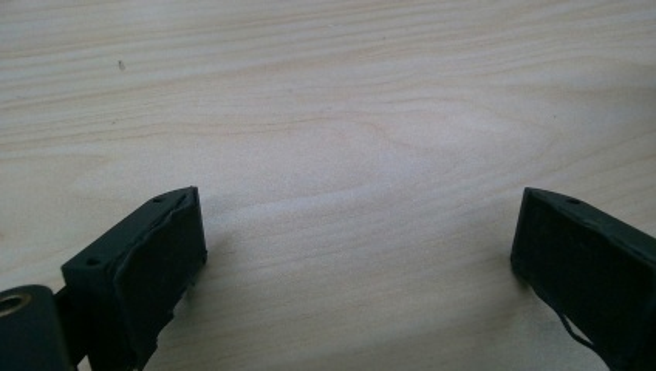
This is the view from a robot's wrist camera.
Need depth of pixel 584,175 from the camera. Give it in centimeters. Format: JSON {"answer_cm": 11.0}
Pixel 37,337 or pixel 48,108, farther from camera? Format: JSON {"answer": "pixel 48,108"}
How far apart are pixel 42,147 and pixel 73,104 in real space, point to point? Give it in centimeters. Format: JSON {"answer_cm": 2.0}
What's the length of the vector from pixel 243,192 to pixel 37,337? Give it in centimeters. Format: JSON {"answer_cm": 6.5}
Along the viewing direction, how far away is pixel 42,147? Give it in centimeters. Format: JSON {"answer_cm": 11.7}
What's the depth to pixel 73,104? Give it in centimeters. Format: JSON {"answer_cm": 12.6}
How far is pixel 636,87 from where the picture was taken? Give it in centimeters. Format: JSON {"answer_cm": 12.7}
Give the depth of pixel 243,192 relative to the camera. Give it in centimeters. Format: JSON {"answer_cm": 10.9}
